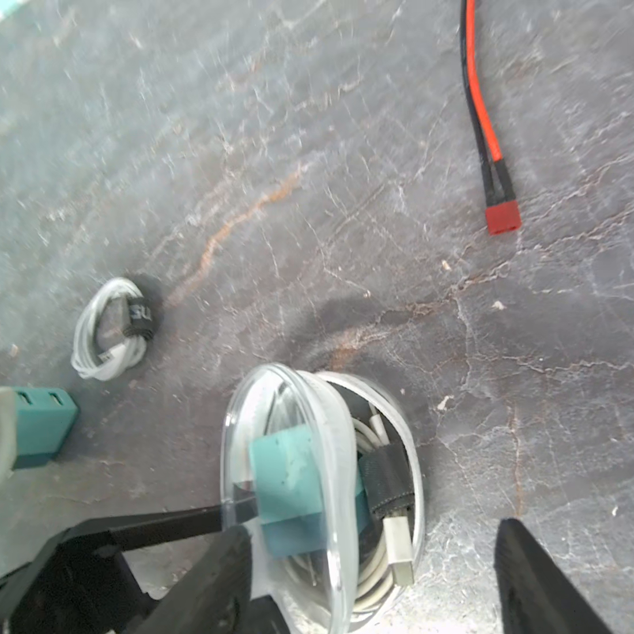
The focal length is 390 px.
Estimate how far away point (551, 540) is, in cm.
15.2
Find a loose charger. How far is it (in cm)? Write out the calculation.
Pixel: (42, 429)
Edge pixels: (46, 465), (47, 388)
Size in pixels = sqrt((47 - 46)**2 + (465 - 388)**2) = 77 px
Physical size ~ 5.0 cm
Depth = focal length * physical size / size in pixels = 390 * 5.0 / 77 = 25.3 cm
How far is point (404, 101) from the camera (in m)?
0.20
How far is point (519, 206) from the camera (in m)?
0.17
